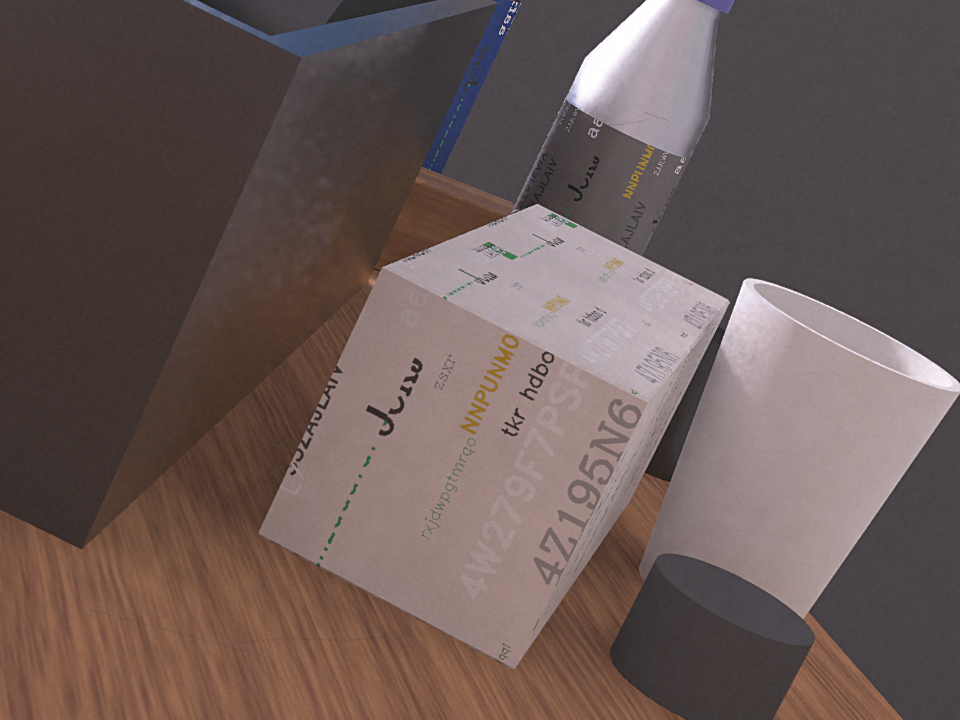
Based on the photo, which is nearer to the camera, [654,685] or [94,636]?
[94,636]

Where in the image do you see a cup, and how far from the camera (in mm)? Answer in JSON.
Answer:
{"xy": [796, 443], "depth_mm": 651}

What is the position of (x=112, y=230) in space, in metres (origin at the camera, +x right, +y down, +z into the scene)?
(-0.079, -0.028, 0.496)

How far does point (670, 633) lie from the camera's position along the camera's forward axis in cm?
58.6

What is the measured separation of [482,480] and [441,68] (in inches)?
10.29

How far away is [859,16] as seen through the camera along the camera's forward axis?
9.960 feet

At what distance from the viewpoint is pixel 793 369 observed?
648 mm

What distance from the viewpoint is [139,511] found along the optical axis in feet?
1.799

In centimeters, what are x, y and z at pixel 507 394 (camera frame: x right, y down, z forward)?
(0.7, 0.8, 55.2)

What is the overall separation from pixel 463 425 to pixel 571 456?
0.027 m

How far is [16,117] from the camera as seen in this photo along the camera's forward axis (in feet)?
1.619

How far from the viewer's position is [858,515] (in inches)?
26.20

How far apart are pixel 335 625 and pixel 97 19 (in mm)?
150

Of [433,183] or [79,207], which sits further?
[433,183]

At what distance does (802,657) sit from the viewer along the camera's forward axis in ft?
1.946

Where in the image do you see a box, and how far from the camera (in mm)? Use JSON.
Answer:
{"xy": [492, 424], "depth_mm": 554}

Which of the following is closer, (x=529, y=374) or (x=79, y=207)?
(x=79, y=207)

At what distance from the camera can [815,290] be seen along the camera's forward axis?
3.099 metres

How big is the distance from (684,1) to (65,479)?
0.410m
